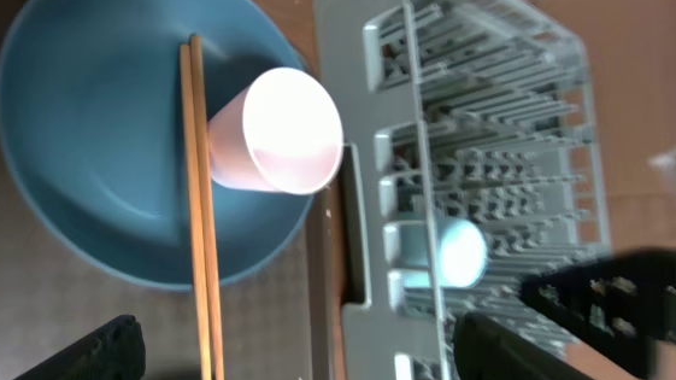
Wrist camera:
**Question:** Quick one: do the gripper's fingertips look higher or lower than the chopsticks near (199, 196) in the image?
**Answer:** lower

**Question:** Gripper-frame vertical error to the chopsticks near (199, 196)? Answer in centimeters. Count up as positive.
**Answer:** -3.5

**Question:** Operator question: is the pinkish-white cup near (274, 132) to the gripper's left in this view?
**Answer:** yes

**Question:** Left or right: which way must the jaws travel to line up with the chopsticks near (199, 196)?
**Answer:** left

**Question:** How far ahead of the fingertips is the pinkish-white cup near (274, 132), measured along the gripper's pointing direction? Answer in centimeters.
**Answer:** 18.2

